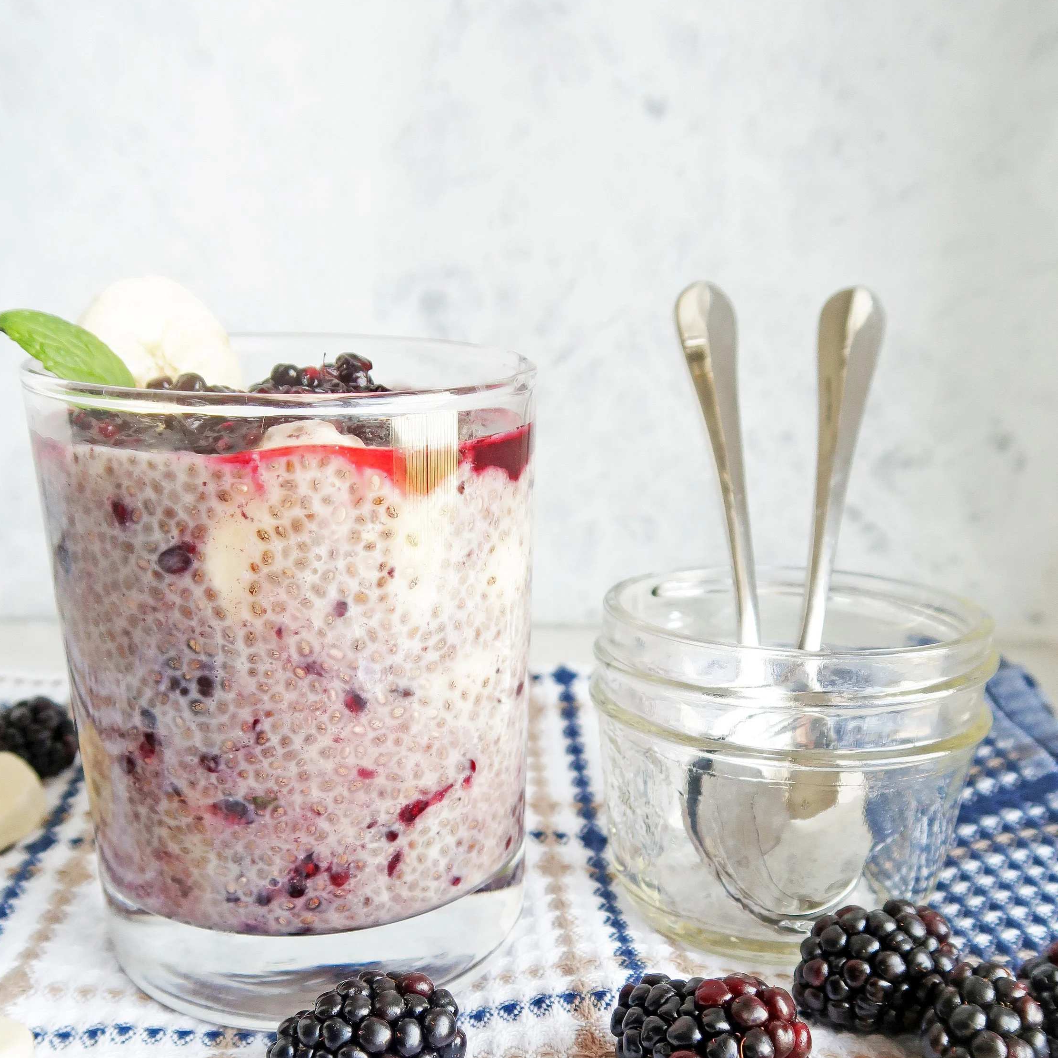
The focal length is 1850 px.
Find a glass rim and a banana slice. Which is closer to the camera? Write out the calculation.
Glass rim: at (302, 398), depth ≈ 25.7 cm
Banana slice: at (163, 332), depth ≈ 29.5 cm
Depths: 25.7 < 29.5
Answer: glass rim
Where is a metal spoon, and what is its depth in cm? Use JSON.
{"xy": [721, 428], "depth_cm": 34.0}
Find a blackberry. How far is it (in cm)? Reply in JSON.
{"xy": [712, 1050], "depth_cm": 25.8}
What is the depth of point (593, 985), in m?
0.30
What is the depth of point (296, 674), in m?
0.27
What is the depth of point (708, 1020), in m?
0.26
